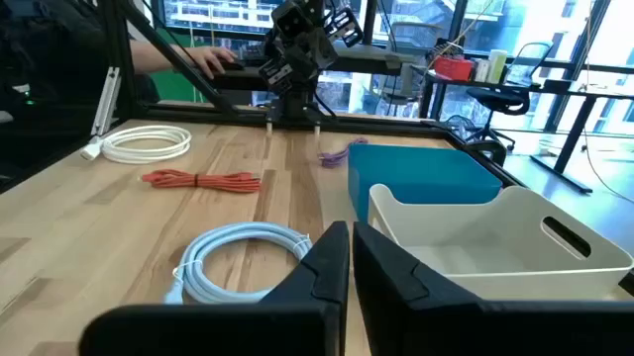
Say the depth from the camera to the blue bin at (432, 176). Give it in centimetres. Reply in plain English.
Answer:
The z-distance from the camera to the blue bin at (432, 176) is 40.9 cm.
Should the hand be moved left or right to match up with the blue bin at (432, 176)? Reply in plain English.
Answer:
Relative to the gripper, the blue bin at (432, 176) is on the right.
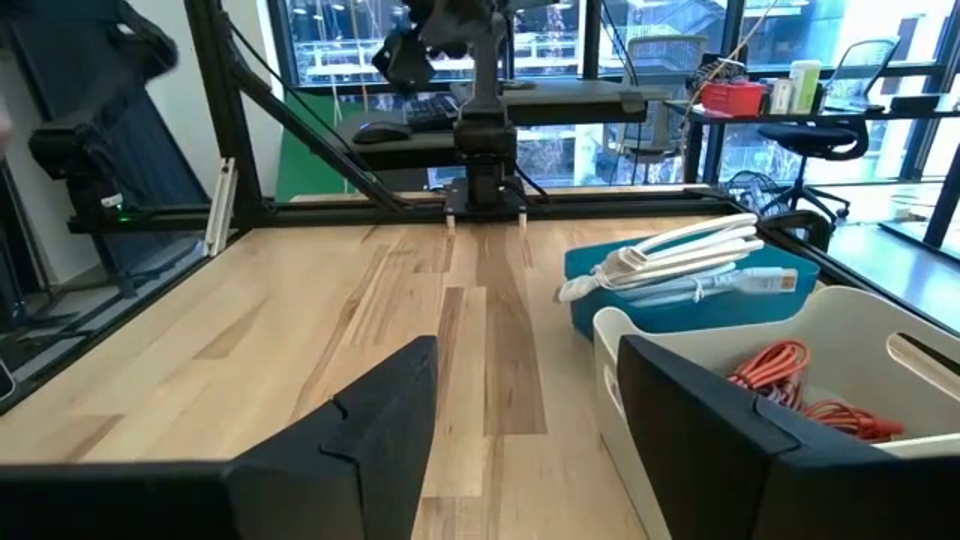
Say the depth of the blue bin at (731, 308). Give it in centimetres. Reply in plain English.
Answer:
The z-distance from the camera to the blue bin at (731, 308) is 35.0 cm.
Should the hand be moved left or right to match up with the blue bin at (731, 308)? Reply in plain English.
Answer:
Relative to the gripper, the blue bin at (731, 308) is on the right.
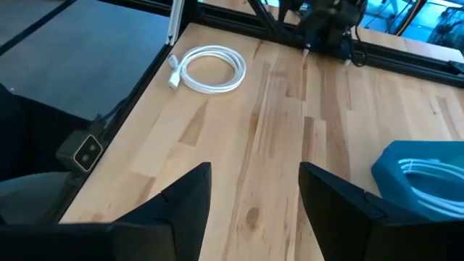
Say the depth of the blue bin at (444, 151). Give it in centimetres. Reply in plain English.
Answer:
The z-distance from the camera to the blue bin at (444, 151) is 38.9 cm.
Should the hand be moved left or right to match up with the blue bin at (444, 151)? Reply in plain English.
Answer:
Relative to the gripper, the blue bin at (444, 151) is on the right.
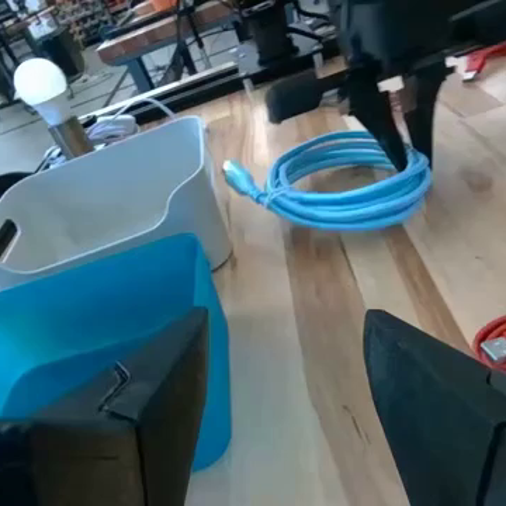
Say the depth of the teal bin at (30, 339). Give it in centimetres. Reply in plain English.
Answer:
The z-distance from the camera to the teal bin at (30, 339) is 33.0 cm.
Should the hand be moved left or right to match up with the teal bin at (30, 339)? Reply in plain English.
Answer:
Relative to the gripper, the teal bin at (30, 339) is on the left.
